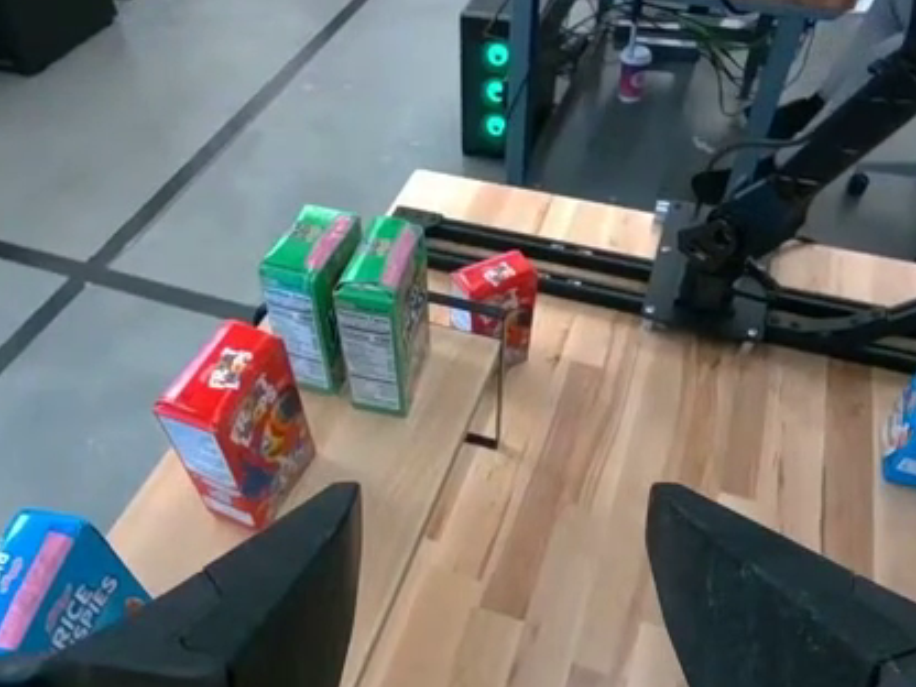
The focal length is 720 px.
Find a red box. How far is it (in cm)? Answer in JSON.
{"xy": [232, 419], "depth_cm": 39.4}
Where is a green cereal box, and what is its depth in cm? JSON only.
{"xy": [384, 324], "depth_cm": 45.3}
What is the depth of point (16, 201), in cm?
236.4
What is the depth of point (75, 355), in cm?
190.9
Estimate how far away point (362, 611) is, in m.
0.435
